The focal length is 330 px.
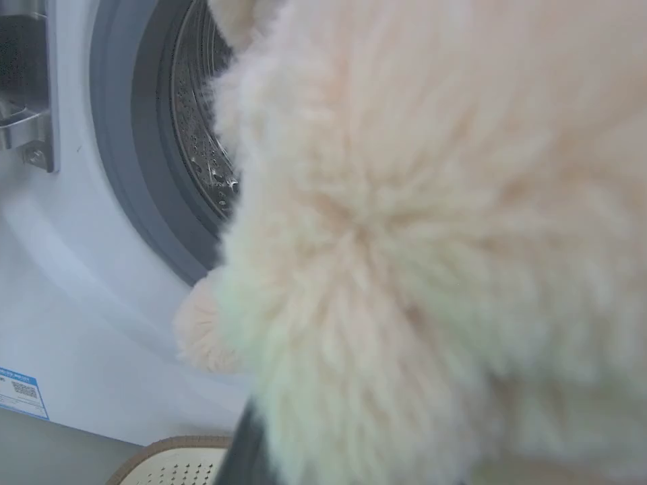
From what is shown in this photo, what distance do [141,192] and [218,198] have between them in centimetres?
11.2

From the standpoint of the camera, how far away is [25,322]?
1.018ft

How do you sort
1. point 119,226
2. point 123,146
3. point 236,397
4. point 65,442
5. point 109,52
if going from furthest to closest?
point 65,442 > point 236,397 > point 119,226 > point 123,146 > point 109,52

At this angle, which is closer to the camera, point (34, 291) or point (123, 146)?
point (123, 146)

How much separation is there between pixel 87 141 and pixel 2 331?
23.4 centimetres

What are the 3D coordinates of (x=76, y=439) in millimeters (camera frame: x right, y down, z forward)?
(-327, 261, 448)

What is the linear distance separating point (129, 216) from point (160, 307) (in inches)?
3.74

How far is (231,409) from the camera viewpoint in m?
0.358

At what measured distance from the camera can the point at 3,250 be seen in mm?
262

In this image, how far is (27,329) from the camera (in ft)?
1.036

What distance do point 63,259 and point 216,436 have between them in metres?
0.259

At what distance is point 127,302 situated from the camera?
0.306 metres

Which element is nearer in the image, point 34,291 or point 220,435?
point 34,291

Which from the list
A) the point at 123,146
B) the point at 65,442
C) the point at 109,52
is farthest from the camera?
the point at 65,442

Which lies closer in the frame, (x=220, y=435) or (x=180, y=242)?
(x=180, y=242)

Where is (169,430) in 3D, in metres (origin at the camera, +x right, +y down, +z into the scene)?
(-0.183, 0.223, 0.401)

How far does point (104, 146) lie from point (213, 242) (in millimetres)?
121

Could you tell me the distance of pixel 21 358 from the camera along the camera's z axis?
0.348m

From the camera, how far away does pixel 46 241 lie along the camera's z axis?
0.266m

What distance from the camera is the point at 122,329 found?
306mm

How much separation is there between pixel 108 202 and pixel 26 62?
0.317 feet

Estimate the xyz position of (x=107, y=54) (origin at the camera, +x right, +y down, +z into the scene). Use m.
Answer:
(-0.125, -0.108, 0.190)

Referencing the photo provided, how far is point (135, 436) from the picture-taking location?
422 mm
